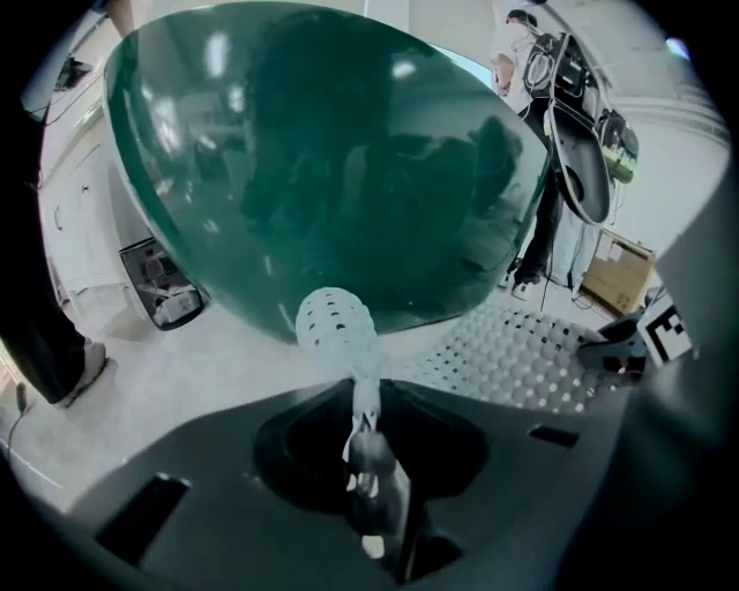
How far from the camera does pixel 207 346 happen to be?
348 mm

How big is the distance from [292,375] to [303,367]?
0.027 metres

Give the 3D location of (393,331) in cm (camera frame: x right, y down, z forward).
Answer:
(6.7, 9.0, 42.7)

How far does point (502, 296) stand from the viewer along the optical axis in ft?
2.085

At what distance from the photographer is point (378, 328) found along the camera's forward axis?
39.6 cm

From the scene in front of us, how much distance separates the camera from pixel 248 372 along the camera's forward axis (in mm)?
313

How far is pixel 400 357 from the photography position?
369 millimetres

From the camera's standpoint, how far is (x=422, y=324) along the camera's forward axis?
45.0cm

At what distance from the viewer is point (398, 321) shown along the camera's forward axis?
40.2 centimetres

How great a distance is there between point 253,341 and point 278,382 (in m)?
0.150

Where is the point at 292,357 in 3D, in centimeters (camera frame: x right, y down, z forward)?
(-16.4, 13.7, 36.0)

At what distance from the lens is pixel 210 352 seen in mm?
336

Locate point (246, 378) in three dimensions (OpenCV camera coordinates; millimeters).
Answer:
(-249, 171, 301)

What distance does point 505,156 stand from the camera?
0.191m

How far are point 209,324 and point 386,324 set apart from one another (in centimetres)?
51.7
